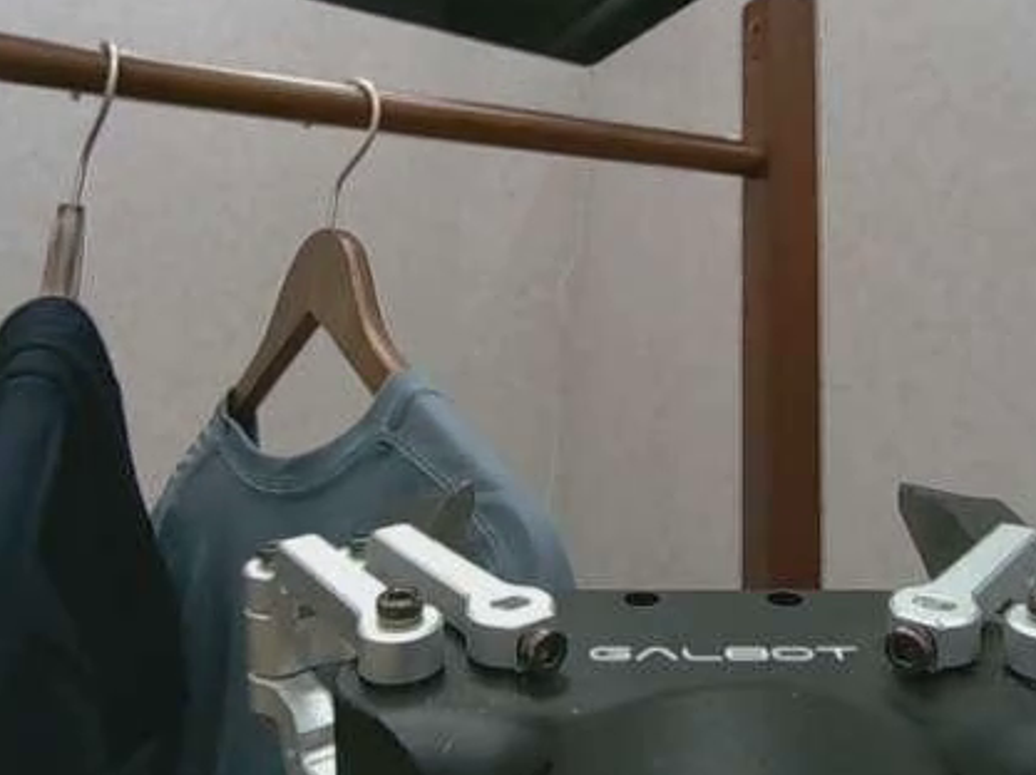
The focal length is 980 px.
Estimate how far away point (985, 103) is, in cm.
146.1
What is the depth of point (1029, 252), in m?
1.361
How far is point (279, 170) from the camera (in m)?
2.165
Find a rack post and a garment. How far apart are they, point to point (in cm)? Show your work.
Rack post: at (783, 510), depth ≈ 53.5 cm
Garment: at (33, 746), depth ≈ 25.1 cm
Offset in the image plane ≈ 23.7 cm
Depth offset = 53.5 − 25.1 = 28.4 cm
Distance = √(offset in the image plane² + depth offset²) = √(23.7² + 28.4²) = 37.0 cm
